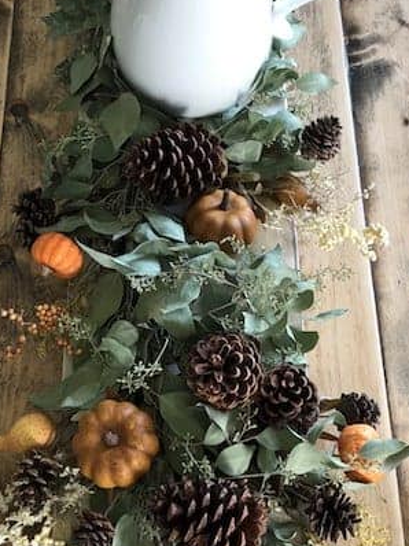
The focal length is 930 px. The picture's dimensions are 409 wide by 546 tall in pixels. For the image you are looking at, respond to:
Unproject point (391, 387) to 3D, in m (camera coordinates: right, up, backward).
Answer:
(0.17, -0.10, -0.87)

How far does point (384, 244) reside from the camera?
93 centimetres

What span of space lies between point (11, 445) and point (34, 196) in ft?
0.74

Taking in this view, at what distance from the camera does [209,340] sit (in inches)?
28.3

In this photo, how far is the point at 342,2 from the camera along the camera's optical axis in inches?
41.7

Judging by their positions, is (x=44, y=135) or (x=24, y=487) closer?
(x=24, y=487)

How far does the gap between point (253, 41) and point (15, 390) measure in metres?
0.38

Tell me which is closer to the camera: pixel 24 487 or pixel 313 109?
pixel 24 487

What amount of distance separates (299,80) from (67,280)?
1.02 feet

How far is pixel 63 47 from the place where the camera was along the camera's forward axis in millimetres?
1010

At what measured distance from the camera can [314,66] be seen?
3.34ft

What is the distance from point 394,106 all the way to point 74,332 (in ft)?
1.46

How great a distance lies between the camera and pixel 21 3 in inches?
40.5

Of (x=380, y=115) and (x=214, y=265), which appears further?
(x=380, y=115)

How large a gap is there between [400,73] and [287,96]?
15 centimetres

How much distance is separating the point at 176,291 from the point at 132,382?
8cm

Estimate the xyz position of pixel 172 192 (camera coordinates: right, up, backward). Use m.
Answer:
(-0.03, 0.07, -0.80)

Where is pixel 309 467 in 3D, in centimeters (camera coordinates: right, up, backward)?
(8, -15, -72)

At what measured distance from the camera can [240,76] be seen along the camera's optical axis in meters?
0.82

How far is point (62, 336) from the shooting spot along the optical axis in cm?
84

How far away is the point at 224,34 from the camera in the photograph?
76cm
